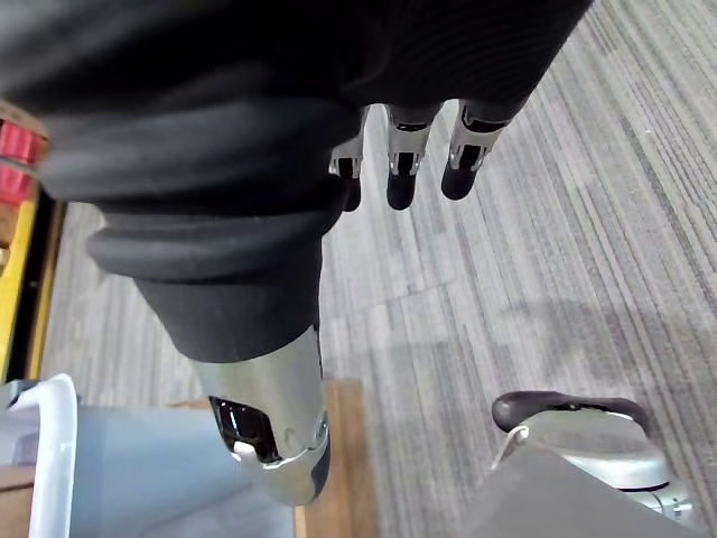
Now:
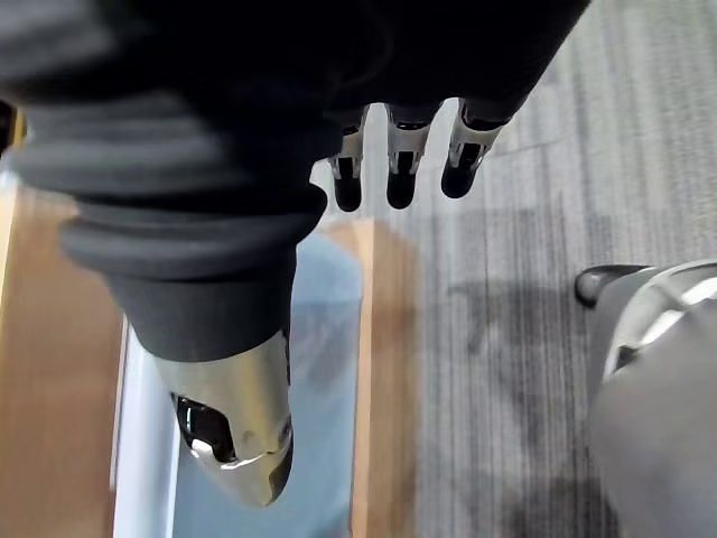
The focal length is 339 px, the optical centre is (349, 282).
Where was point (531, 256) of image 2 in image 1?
[453, 386]
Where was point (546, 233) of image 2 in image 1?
[460, 363]
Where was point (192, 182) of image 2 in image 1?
on the gripper
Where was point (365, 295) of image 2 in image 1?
hidden
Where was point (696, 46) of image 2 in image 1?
[547, 189]
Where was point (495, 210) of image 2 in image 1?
[417, 343]
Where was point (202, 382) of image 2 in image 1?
on the gripper
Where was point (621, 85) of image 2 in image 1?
[493, 230]
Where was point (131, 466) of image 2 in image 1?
out of view
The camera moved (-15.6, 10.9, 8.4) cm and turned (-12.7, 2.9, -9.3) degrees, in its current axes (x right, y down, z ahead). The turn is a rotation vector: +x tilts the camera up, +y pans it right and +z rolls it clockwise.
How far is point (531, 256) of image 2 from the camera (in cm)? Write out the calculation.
Same point in image 1: (453, 386)
Lens distortion: small
Without the rotation = (453, 386) rotated by (12.7, -2.9, 9.3) degrees = (419, 320)
Parallax in x = 419 − 531 = -112 px
Pixels from centre = 419 − 349 = 70 px
Depth = (focal length × move right − pixels from centre × move ahead) / parallax = (339 × (-15.6) − 70 × 8.4) / (-112) = (-5288.4 − 588) / (-112) = -5876.4 / (-112) = 52.5 cm
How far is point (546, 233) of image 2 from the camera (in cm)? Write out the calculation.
Same point in image 1: (460, 363)
Lens distortion: small
Without the rotation = (460, 363) rotated by (12.7, -2.9, 9.3) degrees = (430, 301)
Parallax in x = 430 − 546 = -116 px
Pixels from centre = 430 − 349 = 81 px
Depth = (focal length × move right − pixels from centre × move ahead) / parallax = (339 × (-15.6) − 81 × 8.4) / (-116) = (-5288.4 − 680.4) / (-116) = -5968.8 / (-116) = 51.5 cm
